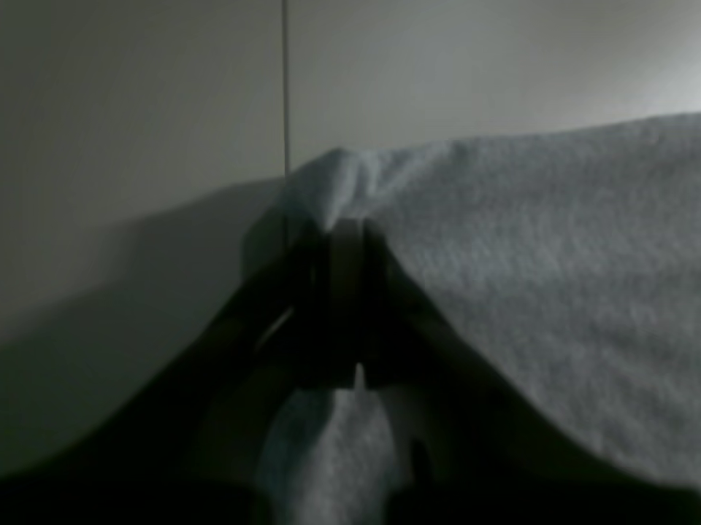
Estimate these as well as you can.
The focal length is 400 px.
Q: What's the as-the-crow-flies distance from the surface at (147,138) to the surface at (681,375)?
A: 0.191 m
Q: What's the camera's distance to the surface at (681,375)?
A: 0.141 m
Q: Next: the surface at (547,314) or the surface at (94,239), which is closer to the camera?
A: the surface at (94,239)
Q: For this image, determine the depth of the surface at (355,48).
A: 0.120 m
